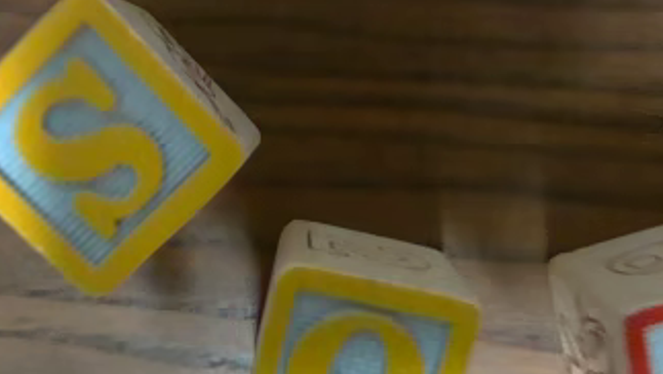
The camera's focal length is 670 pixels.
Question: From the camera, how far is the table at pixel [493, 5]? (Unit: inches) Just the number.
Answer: 5

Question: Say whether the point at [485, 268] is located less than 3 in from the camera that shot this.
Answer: No

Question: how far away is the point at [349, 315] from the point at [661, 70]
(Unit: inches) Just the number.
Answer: 3

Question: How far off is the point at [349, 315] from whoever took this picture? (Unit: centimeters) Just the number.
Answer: 9

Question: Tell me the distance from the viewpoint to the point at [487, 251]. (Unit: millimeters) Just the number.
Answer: 122

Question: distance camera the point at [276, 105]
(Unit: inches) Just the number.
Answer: 5

